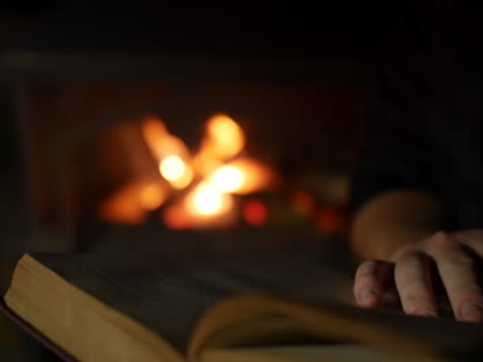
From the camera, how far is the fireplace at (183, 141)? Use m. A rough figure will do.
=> 2.38 m
